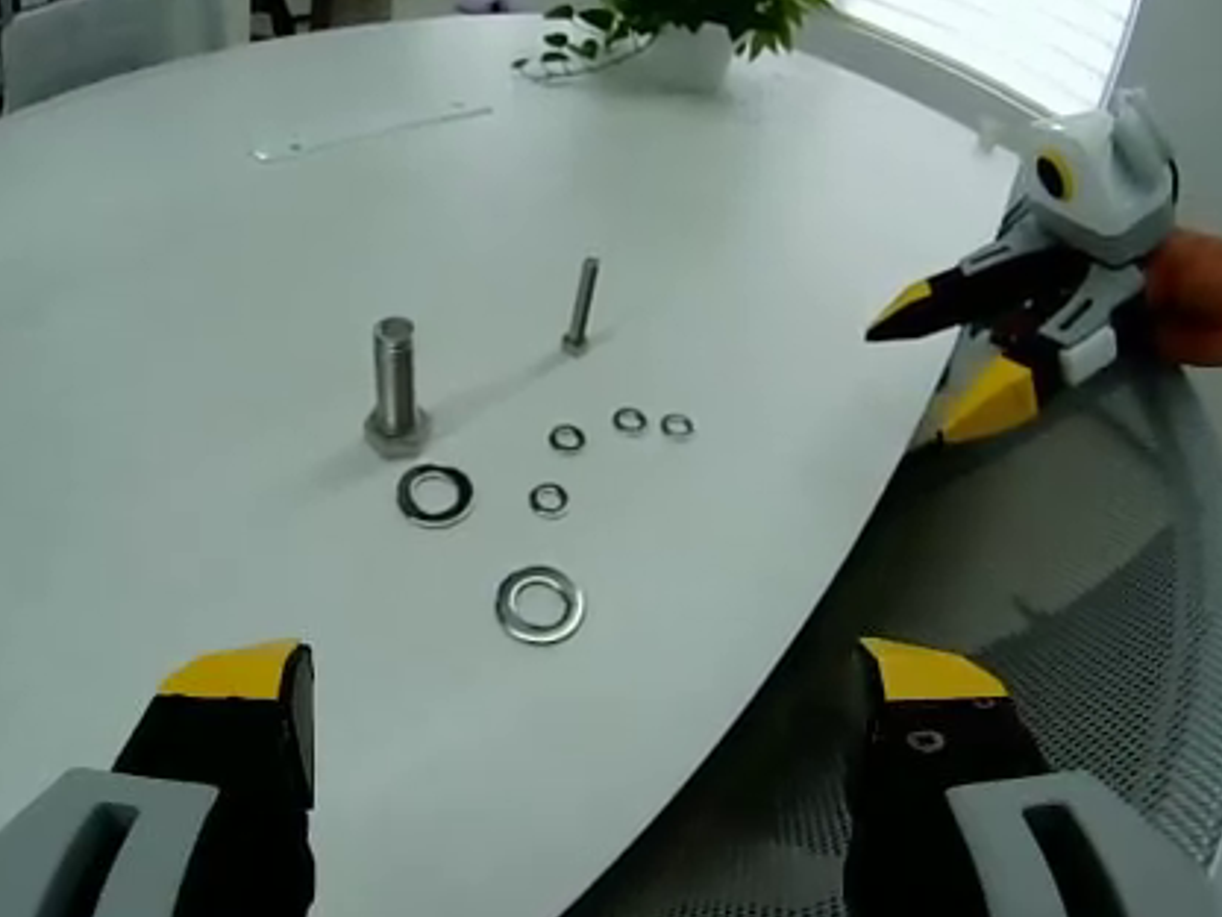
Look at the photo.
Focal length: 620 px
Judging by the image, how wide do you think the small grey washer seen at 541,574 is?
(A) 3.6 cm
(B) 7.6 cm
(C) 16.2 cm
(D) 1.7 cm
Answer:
(A)
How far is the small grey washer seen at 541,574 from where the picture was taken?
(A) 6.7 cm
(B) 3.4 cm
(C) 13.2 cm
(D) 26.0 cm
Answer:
(D)
